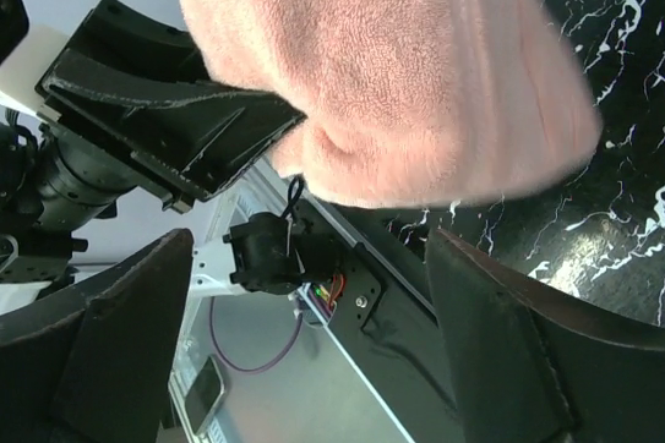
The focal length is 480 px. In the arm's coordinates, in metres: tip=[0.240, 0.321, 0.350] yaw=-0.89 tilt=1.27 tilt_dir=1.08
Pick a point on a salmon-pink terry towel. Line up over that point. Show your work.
Salmon-pink terry towel: pixel (370, 1)
Where the gripper would land: (661, 261)
Error right in the picture ≈ 0.010 m, ignoring height (the point only appears left of the landing spot because of the viewpoint)
Error up in the picture ≈ 0.087 m
Picture right, in the arm's axes = (cos(yaw), sin(yaw)) = (cos(-0.89), sin(-0.89)) = (0.629, -0.777)
Picture up, in the arm's axes = (-sin(yaw), cos(yaw)) = (0.777, 0.629)
Move = error right × picture right + error up × picture up = 0.010 × (0.629, -0.777) + 0.087 × (0.777, 0.629) = (0.074, 0.047) m
New position = tip + move = (0.240, 0.321) + (0.074, 0.047) = (0.314, 0.368) m
Distance to move = √(0.074² + 0.047²) = 0.088 m
Lined up before the move (within 0.02 m)? 0.088 ≥ 0.02, so no
